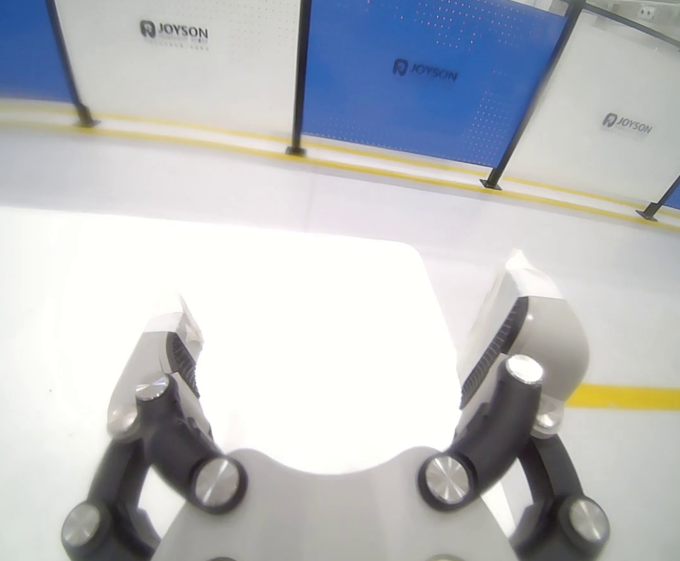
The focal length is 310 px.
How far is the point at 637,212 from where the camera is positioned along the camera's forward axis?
7.492ft

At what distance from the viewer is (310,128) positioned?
6.564 ft

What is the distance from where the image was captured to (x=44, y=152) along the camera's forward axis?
1.70m

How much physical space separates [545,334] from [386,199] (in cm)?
187.0

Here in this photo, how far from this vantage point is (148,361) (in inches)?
3.59

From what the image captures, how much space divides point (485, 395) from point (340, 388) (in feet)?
0.76

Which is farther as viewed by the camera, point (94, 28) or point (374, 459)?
point (94, 28)

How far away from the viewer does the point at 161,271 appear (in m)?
0.37

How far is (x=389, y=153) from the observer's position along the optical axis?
209.9 cm

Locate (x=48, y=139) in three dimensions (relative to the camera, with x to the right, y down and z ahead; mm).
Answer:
(-1848, -893, 1809)

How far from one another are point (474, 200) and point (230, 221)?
156.9cm

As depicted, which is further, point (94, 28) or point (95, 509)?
point (94, 28)

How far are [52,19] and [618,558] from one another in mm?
3504

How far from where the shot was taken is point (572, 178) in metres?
2.16

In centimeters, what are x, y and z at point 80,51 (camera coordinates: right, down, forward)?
(-157.7, -138.8, 169.8)

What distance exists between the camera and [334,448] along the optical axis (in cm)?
25.6

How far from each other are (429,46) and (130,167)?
1837mm

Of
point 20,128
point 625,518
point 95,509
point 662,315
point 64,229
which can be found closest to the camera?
point 95,509

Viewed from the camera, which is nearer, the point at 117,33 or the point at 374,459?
the point at 374,459

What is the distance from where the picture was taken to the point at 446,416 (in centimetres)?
28.8

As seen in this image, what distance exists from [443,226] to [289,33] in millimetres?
1393

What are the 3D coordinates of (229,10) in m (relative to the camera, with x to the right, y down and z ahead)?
(-0.608, -1.473, 1.569)

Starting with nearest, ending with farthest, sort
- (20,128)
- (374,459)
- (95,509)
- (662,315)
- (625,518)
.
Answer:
(95,509) < (374,459) < (625,518) < (662,315) < (20,128)
